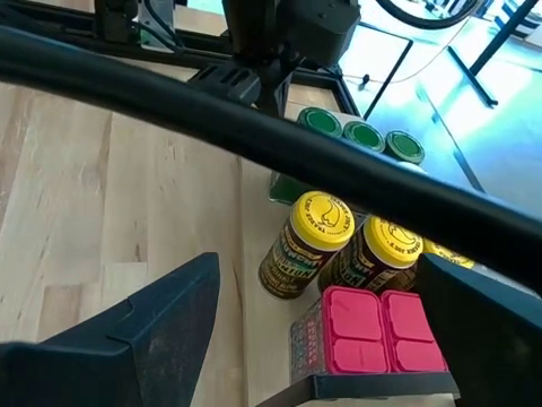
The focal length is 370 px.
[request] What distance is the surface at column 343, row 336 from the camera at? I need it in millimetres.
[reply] That's 251 mm.
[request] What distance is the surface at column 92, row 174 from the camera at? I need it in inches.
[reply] Depth: 16.6 in.
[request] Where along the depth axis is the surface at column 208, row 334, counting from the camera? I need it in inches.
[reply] I'd estimate 3.8 in.
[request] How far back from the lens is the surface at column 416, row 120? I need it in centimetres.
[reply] Close to 227.4 cm.
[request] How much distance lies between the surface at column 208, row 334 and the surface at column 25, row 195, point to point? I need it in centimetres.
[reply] I'd say 37.5 cm.
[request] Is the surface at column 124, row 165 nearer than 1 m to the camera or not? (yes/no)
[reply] Yes.
